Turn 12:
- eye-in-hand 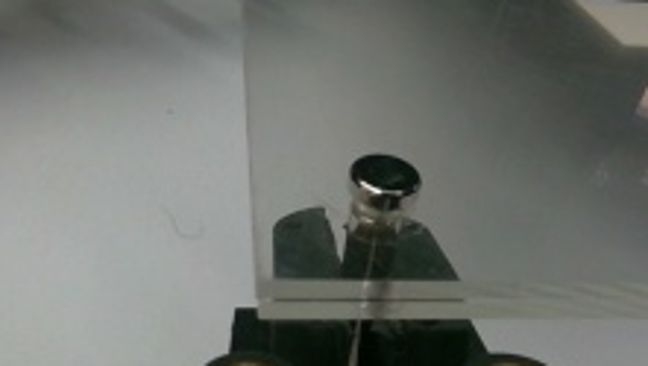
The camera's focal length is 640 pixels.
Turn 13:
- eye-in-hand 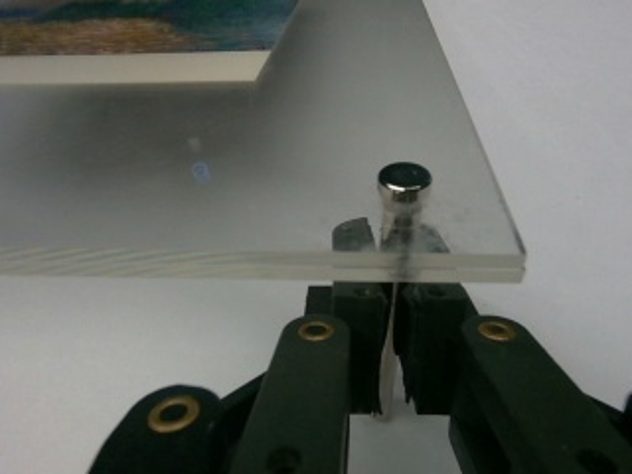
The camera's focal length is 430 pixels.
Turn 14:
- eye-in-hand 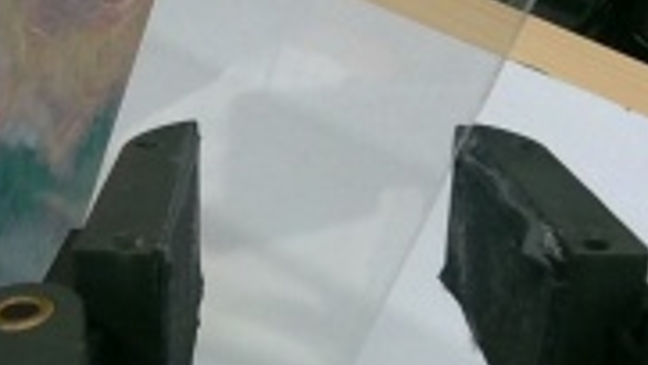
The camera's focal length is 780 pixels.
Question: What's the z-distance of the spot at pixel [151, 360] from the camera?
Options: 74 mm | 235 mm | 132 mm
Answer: 74 mm

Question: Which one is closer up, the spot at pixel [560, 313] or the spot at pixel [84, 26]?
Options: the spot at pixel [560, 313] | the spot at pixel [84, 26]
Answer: the spot at pixel [560, 313]

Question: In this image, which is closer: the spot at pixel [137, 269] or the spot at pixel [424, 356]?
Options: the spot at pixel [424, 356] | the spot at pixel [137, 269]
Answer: the spot at pixel [137, 269]

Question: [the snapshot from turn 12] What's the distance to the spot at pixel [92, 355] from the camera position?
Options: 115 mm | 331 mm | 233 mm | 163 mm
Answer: 163 mm

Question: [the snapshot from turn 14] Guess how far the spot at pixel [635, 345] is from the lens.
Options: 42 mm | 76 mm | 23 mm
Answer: 76 mm

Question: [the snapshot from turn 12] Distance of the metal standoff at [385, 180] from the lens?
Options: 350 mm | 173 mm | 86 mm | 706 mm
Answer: 86 mm

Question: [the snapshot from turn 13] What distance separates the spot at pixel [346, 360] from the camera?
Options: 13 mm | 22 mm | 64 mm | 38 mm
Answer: 64 mm

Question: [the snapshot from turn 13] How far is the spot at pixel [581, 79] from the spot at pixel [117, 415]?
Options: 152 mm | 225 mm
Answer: 225 mm

